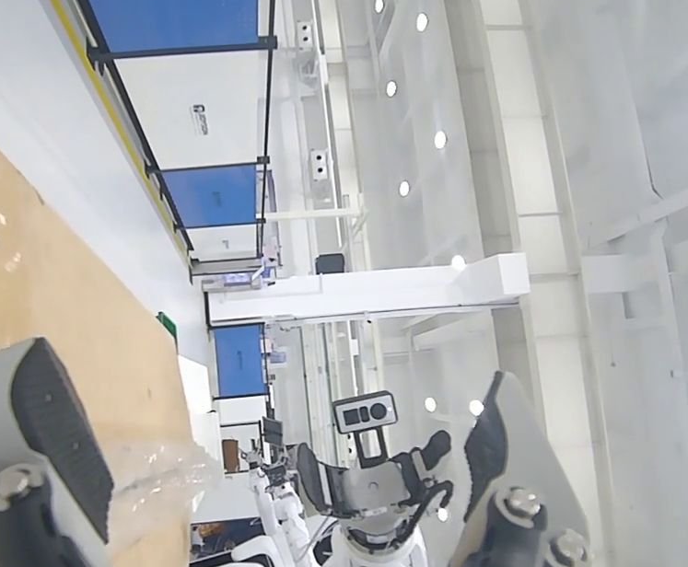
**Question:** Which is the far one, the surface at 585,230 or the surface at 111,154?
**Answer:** Comparing the surface at 111,154 and the surface at 585,230, the more distant object is the surface at 585,230.

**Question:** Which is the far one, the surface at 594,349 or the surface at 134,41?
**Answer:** Comparing the surface at 134,41 and the surface at 594,349, the more distant object is the surface at 594,349.

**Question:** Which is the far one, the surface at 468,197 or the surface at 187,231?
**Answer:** Comparing the surface at 187,231 and the surface at 468,197, the more distant object is the surface at 468,197.

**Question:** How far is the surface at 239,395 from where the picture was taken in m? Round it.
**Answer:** The range from the camera to the surface at 239,395 is 6.3 m.

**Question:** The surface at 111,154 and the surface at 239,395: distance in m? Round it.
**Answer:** A string stretched from the surface at 111,154 to the surface at 239,395 would measure 4.2 m.

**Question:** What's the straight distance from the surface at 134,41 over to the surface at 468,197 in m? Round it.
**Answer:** The 3D distance between the surface at 134,41 and the surface at 468,197 comes to 4.6 m.

